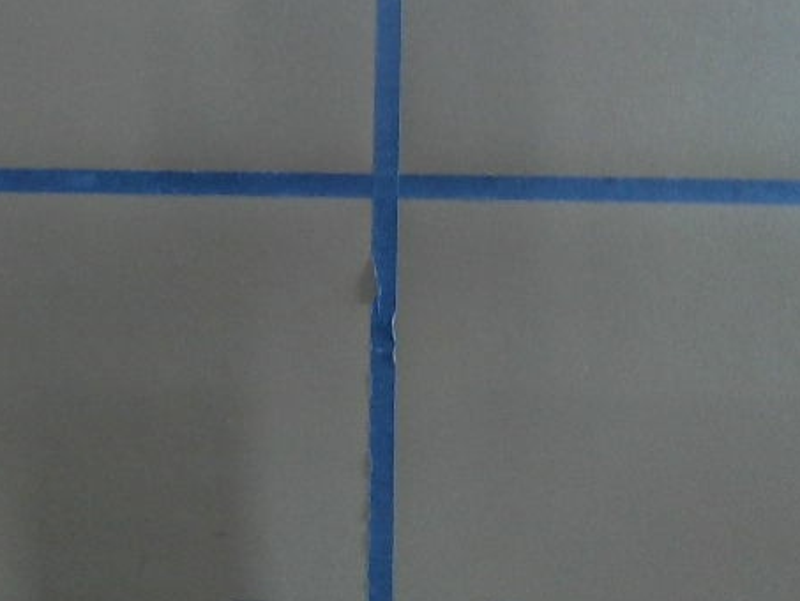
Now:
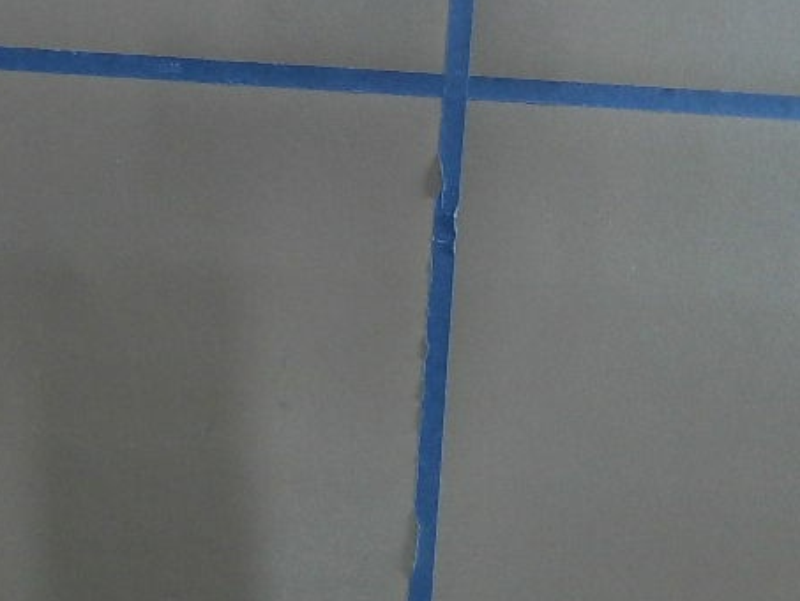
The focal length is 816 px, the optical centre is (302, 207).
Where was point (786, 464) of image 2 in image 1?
[763, 572]
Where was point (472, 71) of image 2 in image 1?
[402, 169]
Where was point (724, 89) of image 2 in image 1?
[669, 175]
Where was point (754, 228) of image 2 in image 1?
[711, 321]
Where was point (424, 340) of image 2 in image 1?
[368, 456]
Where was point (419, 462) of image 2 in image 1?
[369, 588]
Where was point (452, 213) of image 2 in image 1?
[390, 319]
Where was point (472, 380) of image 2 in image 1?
[421, 497]
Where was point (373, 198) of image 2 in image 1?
[306, 308]
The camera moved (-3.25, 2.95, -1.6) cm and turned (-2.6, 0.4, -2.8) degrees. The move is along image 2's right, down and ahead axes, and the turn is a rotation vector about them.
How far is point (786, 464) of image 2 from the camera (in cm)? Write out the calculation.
Match in image 1: (763, 572)
Lens distortion: small
Corrected for the turn = (763, 572) rotated by (2.6, -0.4, 2.8) degrees = (730, 548)
Shift in y = 548 - 464 = 84 px
Pixels from centre = 548 - 207 = 341 px
Depth = (focal length * move down - pixels from centre * move ahead) / shift = (816 * 2.95 - 341 * (-1.6)) / 84 = (2407.2 - (-545.6)) / 84 = 2952.8 / 84 = 35.2 cm
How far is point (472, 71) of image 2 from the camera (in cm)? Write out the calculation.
Match in image 1: (402, 169)
Lens distortion: small
Corrected for the turn = (402, 169) rotated by (2.6, -0.4, 2.8) degrees = (399, 137)
Shift in x = 399 - 472 = -73 px
Pixels from centre = 399 - 302 = 97 px
Depth = (focal length * move right - pixels from centre * move ahead) / shift = (816 * (-3.25) - 97 * (-1.6)) / (-73) = (-2652 - (-155.2)) / (-73) = -2496.8 / (-73) = 34.2 cm
